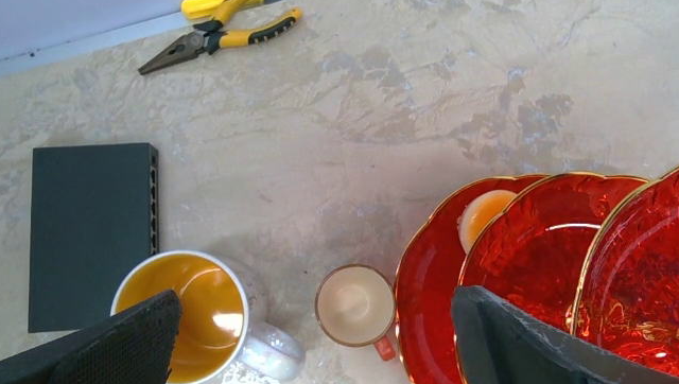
The spot at x=83, y=199 appears at a camera distance of 394 mm.
The z-distance from the camera to the spot at x=366, y=224 is 425 mm.
Of the spot at x=465, y=174 and the spot at x=408, y=316, the one farther from the camera is the spot at x=465, y=174.
